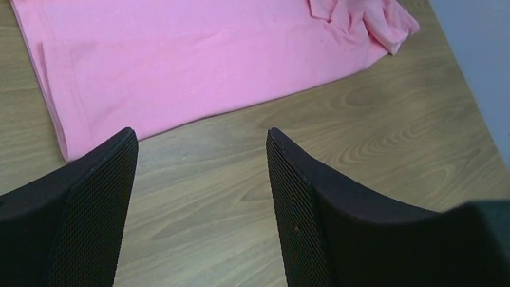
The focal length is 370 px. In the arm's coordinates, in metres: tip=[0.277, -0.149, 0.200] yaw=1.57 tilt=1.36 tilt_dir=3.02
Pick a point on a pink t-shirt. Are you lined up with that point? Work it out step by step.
Pink t-shirt: at (162, 23)
Spot straight below the gripper: (92, 198)
Gap right in the picture: about 0.048 m
Gap up in the picture: about 0.184 m
Picture right, in the arm's axes = (cos(yaw), sin(yaw)) = (cos(1.57), sin(1.57)) = (0.001, 1.000)
Picture up, in the arm's axes = (-sin(yaw), cos(yaw)) = (-1.000, 0.001)
Move = gap right * picture right + gap up * picture up = 0.048 * (0.001, 1.000) + 0.184 * (-1.000, 0.001) = (-0.184, 0.048) m
New position = tip + move = (0.277, -0.149) + (-0.184, 0.048) = (0.093, -0.101) m
Length of the move = sqrt((-0.184)^2 + 0.048^2) = 0.190 m
Lined up (within 0.02 m)? 0.190 >= 0.02, so no
